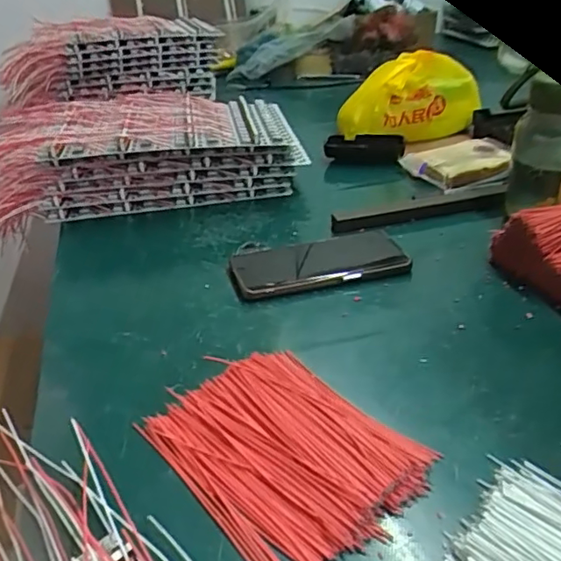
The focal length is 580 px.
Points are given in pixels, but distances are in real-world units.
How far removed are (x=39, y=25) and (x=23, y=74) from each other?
0.096 m

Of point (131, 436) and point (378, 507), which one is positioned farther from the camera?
point (131, 436)

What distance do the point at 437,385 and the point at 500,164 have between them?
0.380 metres

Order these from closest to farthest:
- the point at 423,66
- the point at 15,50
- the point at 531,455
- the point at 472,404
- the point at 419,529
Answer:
1. the point at 419,529
2. the point at 531,455
3. the point at 472,404
4. the point at 423,66
5. the point at 15,50

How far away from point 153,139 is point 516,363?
0.449 m

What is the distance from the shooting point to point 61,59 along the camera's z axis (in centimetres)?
104.9

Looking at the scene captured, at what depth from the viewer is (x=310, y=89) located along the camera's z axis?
1.121 meters

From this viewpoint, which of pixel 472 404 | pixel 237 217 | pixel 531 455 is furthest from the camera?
pixel 237 217

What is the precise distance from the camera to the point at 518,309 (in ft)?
1.568

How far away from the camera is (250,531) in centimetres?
30.9

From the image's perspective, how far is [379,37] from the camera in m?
1.050

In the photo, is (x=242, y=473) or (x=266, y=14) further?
(x=266, y=14)

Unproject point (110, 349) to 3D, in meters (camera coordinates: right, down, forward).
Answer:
(-0.135, 0.055, 0.462)

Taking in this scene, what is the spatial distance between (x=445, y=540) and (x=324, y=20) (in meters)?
0.995

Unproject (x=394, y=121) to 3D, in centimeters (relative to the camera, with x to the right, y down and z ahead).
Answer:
(15.5, -21.8, 79.1)

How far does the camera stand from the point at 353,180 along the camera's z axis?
731mm

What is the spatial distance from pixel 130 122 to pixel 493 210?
16.89 inches

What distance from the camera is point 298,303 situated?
50.8 cm

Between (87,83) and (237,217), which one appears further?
(87,83)

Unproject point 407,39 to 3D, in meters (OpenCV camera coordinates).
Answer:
(0.238, -0.455, 1.090)

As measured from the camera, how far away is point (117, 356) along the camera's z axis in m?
0.455

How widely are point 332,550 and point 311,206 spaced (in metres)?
0.447

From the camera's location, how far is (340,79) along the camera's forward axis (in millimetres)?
1116
